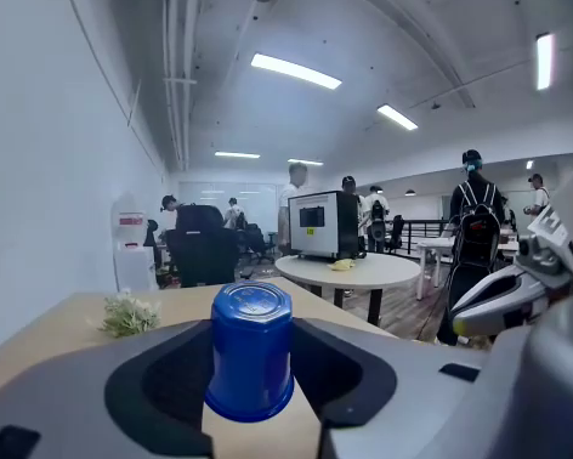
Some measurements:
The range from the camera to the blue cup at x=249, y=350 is 0.3 ft.
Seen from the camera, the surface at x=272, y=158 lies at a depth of 19.1 ft.
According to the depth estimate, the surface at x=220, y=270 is 3.8 ft from the camera.
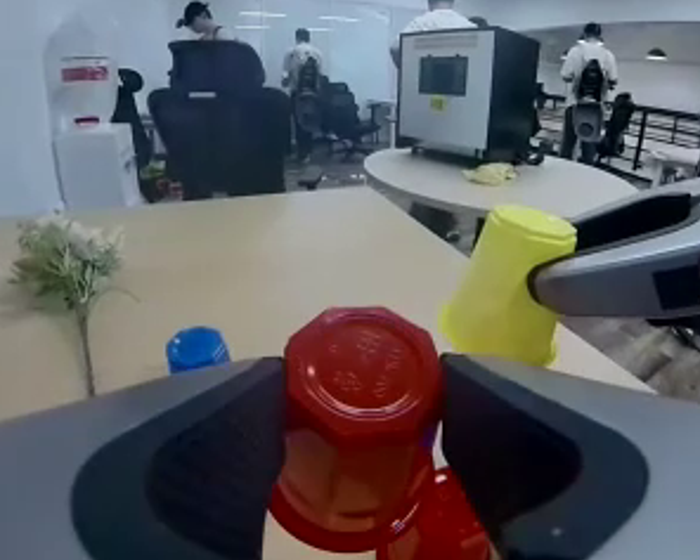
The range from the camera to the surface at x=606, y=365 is 1.2 ft.
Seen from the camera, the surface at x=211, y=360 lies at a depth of 0.9 ft.
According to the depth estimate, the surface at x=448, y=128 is 3.7 ft from the camera.
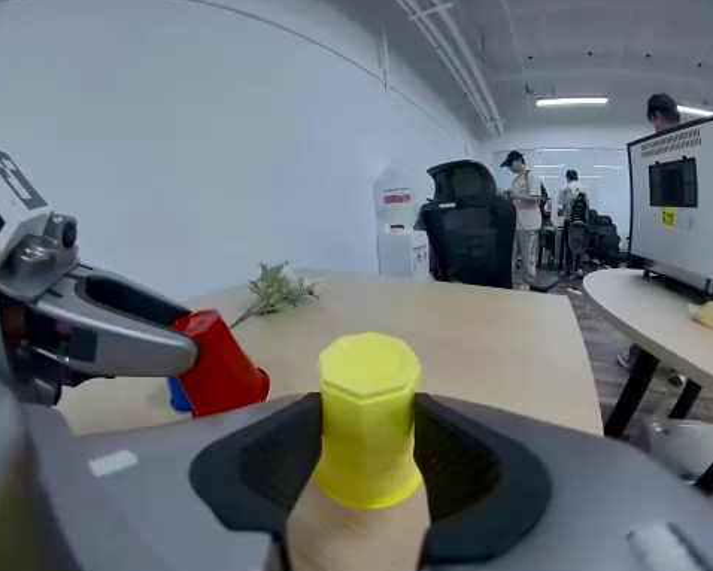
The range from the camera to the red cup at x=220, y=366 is 0.5 ft.
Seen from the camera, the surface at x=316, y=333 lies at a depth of 1.3 ft.
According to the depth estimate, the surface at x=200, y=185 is 2.5 ft from the camera.
